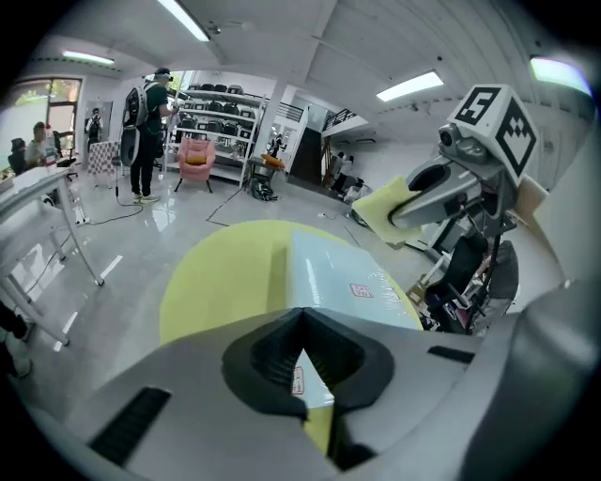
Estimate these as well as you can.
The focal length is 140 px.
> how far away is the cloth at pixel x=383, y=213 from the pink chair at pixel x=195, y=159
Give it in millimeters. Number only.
2892
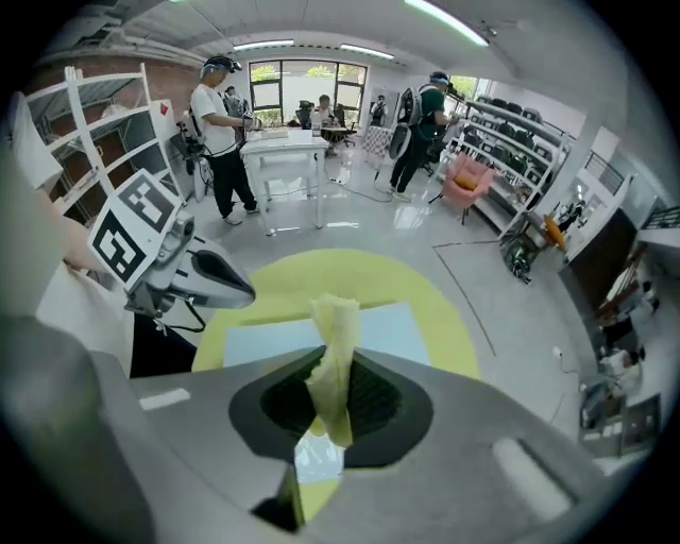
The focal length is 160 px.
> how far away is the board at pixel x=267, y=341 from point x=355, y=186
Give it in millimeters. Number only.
2433
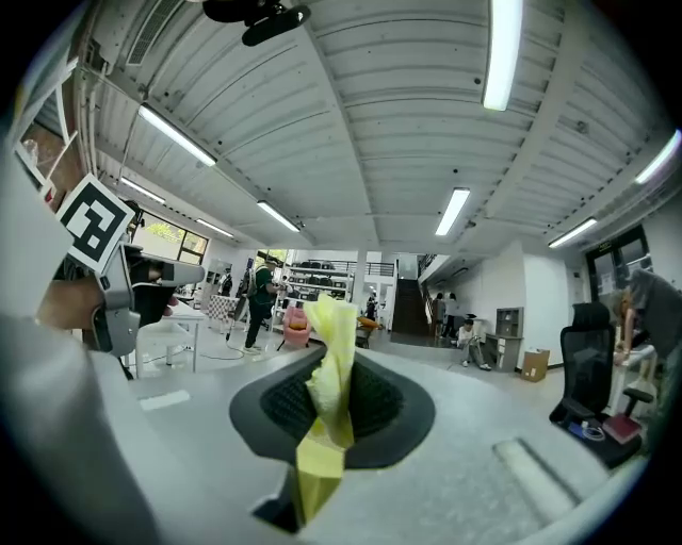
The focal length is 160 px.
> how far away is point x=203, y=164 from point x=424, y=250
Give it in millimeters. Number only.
5001
